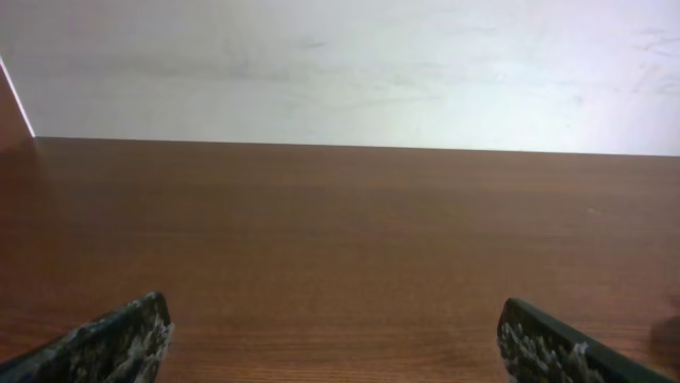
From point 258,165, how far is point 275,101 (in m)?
0.116

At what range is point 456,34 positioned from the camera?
1.736 feet

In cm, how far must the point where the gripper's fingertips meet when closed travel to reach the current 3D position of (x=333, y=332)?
21.2

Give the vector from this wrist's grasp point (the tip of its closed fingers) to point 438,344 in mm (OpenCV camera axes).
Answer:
(81, 91, 187)

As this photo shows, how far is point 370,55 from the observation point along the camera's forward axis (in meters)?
0.544

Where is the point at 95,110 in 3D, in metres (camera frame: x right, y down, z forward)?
(-0.427, -0.143, 0.591)

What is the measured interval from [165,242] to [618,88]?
0.723 m

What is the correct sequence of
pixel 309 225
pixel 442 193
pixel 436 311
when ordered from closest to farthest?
pixel 436 311 < pixel 309 225 < pixel 442 193

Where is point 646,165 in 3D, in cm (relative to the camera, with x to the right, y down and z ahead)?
(53.3, -4.7, 59.6)

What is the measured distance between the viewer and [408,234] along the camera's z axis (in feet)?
1.345

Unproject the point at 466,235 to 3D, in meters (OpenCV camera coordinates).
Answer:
(0.150, 0.051, 0.411)

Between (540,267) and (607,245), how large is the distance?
0.353 ft

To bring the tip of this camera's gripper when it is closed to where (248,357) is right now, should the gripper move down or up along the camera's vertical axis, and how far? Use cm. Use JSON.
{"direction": "down", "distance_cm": 9.5}

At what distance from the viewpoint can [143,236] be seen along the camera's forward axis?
39.2 cm

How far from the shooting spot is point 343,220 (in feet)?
1.411

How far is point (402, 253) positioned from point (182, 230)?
0.839ft

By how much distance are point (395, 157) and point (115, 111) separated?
0.492m

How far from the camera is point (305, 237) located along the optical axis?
398 mm

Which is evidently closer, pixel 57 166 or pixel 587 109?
pixel 57 166

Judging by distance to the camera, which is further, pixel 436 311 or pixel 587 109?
pixel 587 109

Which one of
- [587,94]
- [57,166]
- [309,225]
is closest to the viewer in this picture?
[309,225]

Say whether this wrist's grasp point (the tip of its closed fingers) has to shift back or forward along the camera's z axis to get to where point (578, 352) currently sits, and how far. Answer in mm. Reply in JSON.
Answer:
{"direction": "back", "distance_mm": 28}

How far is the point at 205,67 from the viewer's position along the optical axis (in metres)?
0.555

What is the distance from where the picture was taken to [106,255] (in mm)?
362

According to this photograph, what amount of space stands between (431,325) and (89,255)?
1.160 feet

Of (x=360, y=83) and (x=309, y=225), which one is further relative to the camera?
(x=360, y=83)

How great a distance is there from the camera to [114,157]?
560 millimetres
